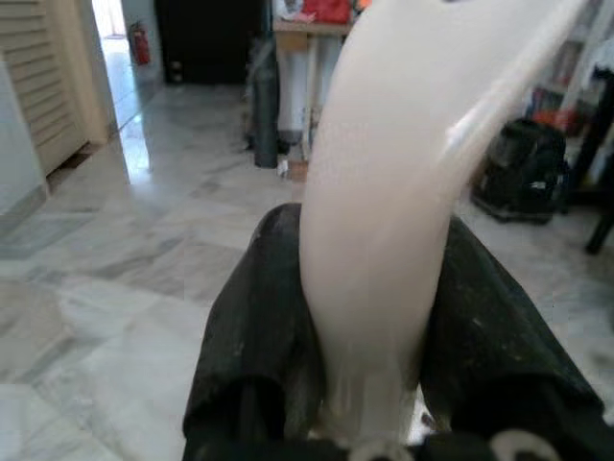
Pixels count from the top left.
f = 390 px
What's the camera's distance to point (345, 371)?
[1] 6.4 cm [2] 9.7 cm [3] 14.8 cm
1
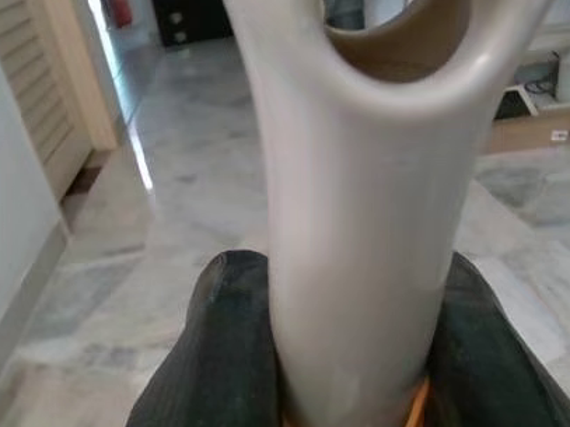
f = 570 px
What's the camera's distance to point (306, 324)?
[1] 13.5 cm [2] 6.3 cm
2
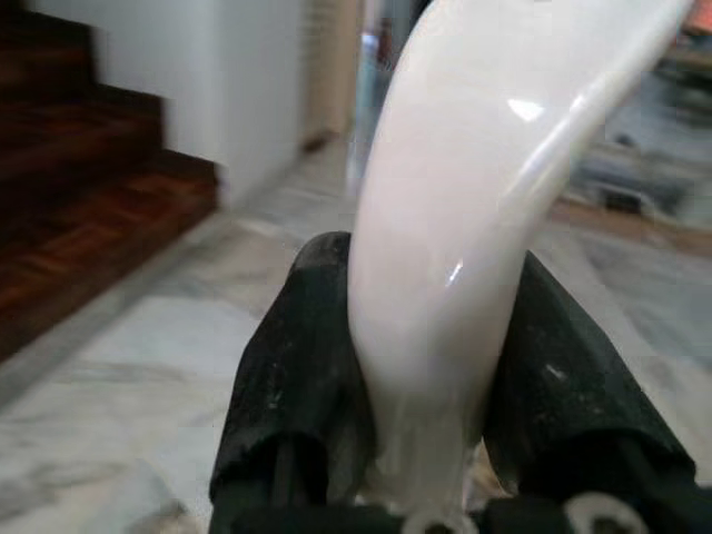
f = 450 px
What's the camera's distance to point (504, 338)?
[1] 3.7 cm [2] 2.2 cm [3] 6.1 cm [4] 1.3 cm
3
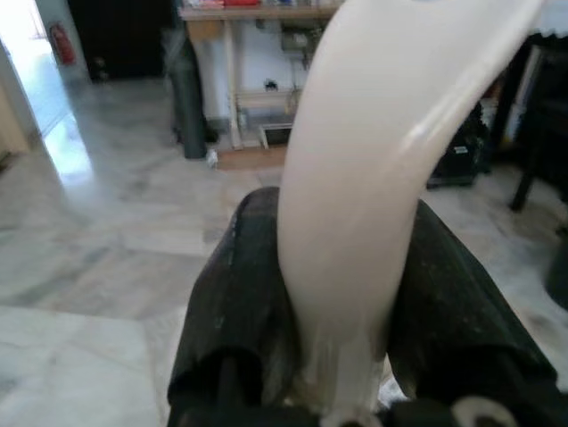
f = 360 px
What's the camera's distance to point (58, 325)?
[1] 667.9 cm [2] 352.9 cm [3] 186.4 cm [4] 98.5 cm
4
